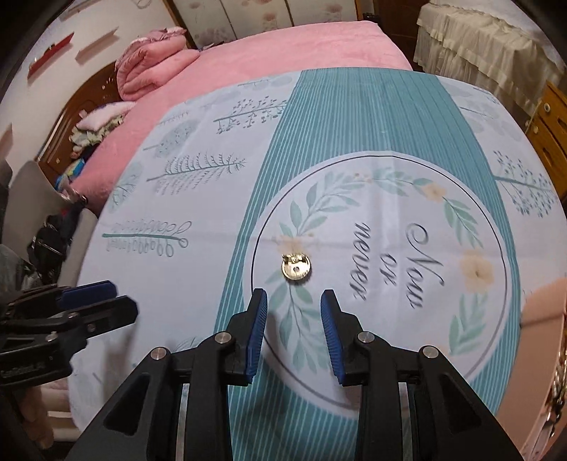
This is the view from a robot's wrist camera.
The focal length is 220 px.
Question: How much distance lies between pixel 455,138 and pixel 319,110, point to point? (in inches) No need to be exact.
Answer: 6

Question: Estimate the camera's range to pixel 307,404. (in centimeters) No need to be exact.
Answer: 10

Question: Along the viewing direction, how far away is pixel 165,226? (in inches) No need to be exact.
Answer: 7

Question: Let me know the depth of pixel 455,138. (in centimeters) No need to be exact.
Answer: 16

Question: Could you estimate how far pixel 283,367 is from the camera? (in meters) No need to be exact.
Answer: 0.12

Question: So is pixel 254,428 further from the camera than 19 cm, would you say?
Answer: no

